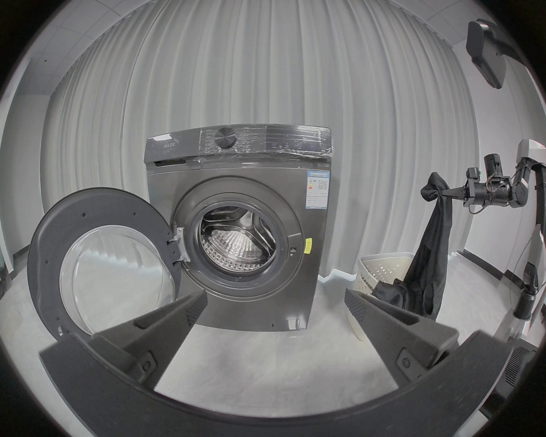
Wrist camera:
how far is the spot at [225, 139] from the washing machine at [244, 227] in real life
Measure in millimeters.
around 495 mm
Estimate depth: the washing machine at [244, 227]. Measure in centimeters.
around 77.8 cm
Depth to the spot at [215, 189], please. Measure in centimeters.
around 42.3 cm
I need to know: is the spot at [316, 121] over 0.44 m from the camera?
yes
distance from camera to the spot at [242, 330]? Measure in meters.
around 0.601 m
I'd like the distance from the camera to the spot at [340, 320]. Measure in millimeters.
around 660 mm
